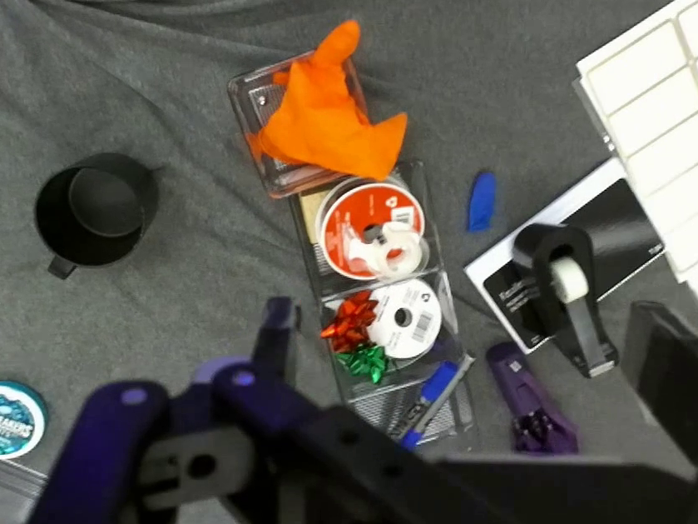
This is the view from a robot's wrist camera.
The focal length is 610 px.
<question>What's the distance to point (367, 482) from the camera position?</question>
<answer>Somewhere near 81 mm.</answer>
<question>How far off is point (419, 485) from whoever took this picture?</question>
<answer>Estimated at 80 mm.</answer>
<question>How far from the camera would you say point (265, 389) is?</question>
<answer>Maybe 112 mm.</answer>
